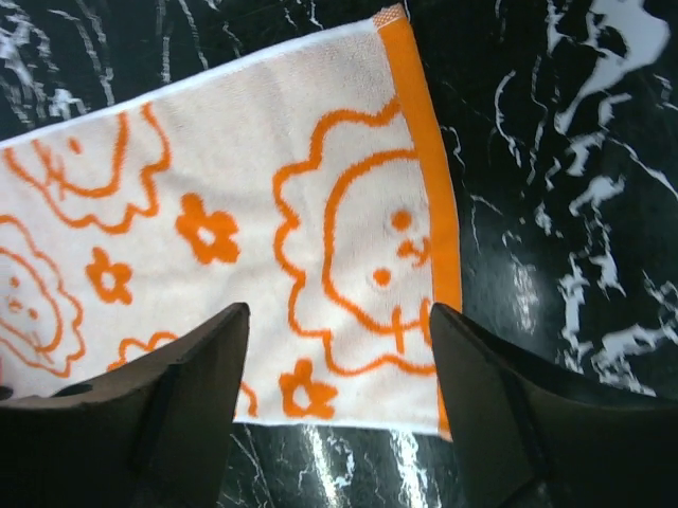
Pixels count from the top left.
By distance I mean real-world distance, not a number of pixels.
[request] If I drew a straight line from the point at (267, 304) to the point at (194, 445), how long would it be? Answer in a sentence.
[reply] I get 17 cm.
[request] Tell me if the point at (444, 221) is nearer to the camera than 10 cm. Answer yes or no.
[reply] No
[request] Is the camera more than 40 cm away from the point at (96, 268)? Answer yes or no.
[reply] No
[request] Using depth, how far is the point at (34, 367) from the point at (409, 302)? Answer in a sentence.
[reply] I'd say 41 cm.
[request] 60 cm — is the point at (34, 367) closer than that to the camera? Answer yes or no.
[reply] Yes
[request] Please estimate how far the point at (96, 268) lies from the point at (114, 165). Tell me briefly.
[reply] About 9 cm apart.
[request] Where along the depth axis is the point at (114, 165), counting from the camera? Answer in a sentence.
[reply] Its depth is about 27 cm.
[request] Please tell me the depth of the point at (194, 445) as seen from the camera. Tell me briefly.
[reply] Looks like 10 cm.
